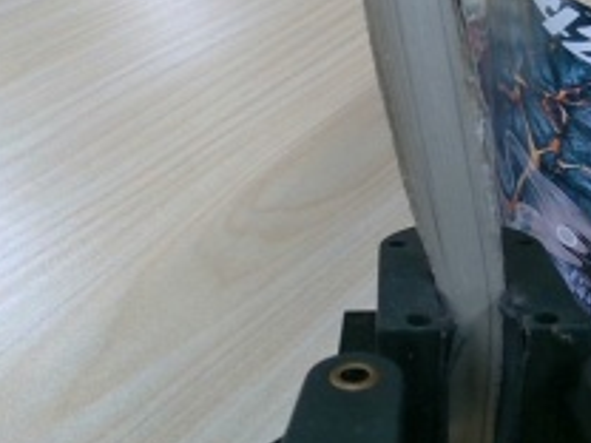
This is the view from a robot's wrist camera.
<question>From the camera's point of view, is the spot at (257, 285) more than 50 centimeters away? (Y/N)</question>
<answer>N</answer>
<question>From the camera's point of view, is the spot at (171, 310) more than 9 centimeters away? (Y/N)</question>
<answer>Y</answer>
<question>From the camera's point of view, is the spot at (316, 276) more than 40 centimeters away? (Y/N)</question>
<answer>N</answer>
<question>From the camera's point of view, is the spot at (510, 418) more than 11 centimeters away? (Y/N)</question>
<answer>N</answer>
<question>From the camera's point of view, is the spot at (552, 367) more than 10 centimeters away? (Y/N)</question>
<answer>N</answer>
